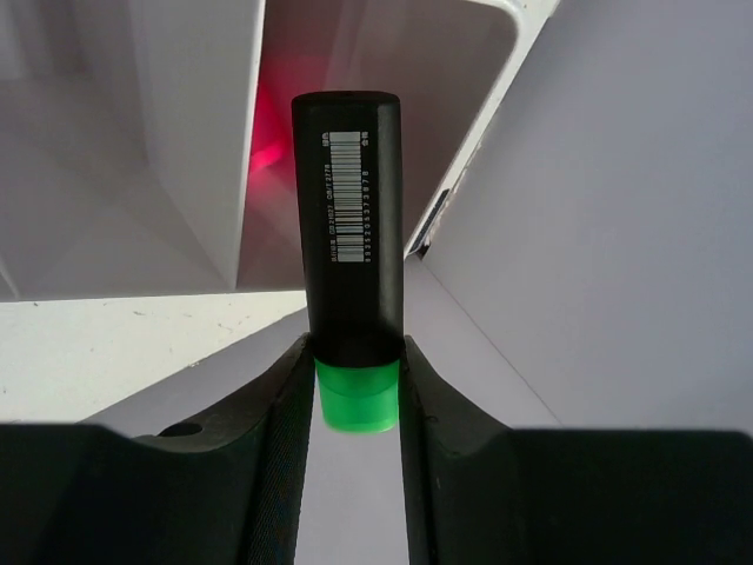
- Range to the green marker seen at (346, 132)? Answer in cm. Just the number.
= 10.1
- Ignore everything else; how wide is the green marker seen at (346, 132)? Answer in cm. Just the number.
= 2.5
